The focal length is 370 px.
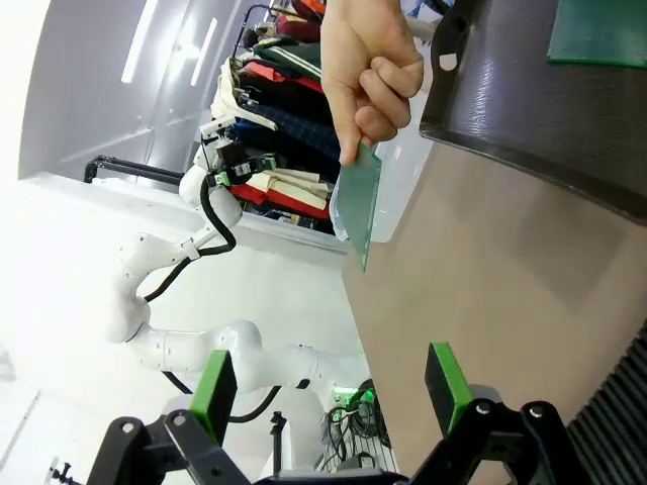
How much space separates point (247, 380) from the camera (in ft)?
2.74

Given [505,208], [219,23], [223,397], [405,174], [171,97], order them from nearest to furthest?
1. [223,397]
2. [505,208]
3. [405,174]
4. [171,97]
5. [219,23]

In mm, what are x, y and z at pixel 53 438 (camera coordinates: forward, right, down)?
(1987, -2110, 1459)

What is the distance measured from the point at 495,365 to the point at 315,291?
66.64 inches

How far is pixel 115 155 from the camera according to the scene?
9.958 feet

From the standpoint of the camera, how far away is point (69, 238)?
1772mm

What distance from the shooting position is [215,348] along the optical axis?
0.88 metres

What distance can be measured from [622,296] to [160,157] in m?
5.04

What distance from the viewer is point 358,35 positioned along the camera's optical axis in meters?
0.27

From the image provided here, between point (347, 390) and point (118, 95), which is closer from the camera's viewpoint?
point (347, 390)

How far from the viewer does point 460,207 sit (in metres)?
0.49

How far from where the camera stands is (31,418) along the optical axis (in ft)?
6.57

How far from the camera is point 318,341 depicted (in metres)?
2.13

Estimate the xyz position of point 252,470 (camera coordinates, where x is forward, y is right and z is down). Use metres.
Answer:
(2.627, -0.602, 1.839)

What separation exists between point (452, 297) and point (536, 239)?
154 mm

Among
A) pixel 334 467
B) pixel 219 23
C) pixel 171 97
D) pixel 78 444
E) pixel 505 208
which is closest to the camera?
pixel 505 208

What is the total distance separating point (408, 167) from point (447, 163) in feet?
0.28

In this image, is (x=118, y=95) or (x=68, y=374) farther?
(x=118, y=95)

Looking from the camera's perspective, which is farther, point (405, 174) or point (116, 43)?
point (116, 43)

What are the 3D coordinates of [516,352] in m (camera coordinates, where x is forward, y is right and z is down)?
(0.313, 0.188, 0.099)

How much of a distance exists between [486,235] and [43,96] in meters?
2.39

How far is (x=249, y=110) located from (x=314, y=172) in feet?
1.60

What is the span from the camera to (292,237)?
2.19 meters
